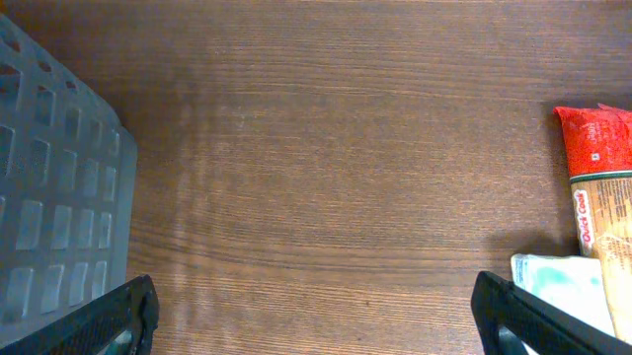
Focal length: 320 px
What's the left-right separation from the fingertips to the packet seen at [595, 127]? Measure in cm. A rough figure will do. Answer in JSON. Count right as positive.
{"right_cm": 23}
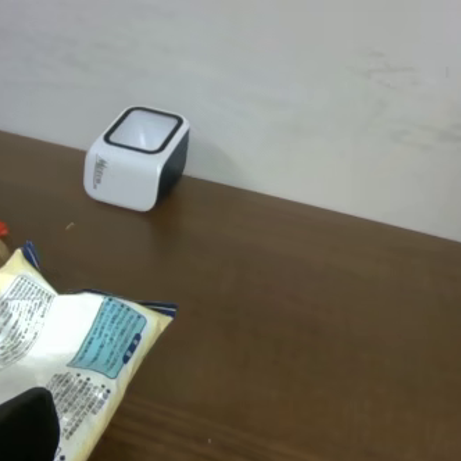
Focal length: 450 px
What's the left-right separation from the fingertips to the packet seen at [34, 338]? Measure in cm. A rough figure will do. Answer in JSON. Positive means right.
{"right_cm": -16}
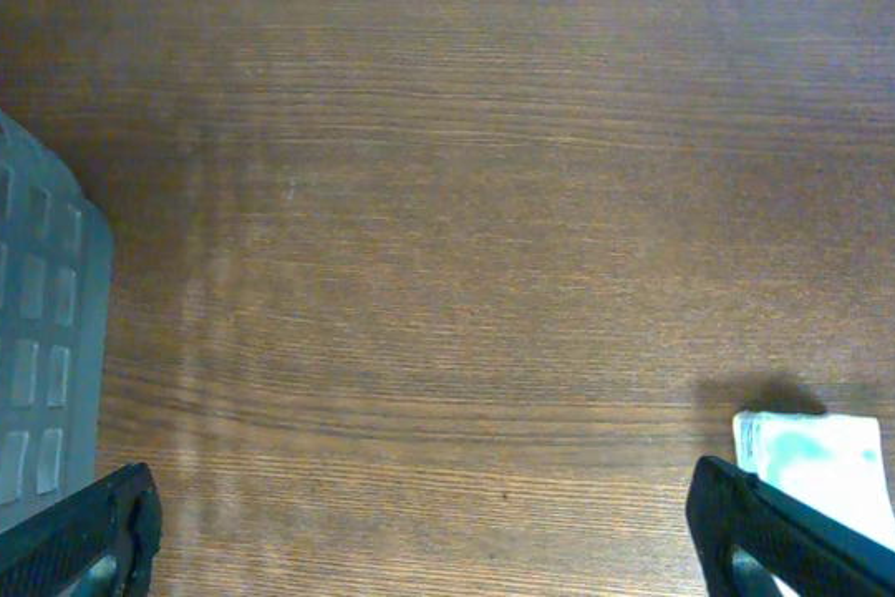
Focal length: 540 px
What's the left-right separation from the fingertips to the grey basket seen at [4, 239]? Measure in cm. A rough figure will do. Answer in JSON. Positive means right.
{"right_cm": -17}
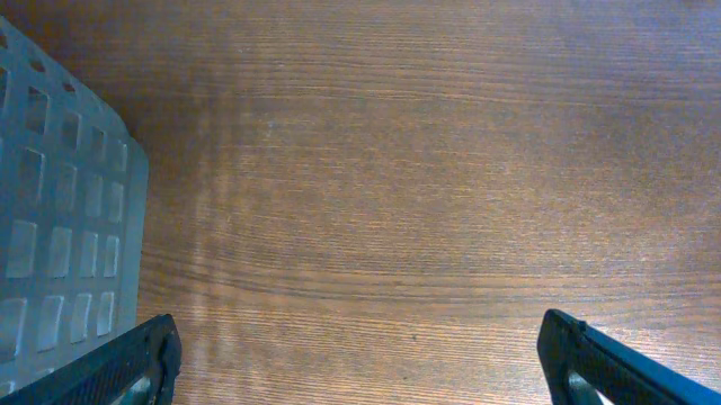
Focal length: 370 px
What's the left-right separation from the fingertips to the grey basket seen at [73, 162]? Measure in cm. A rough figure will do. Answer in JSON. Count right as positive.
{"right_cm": -17}
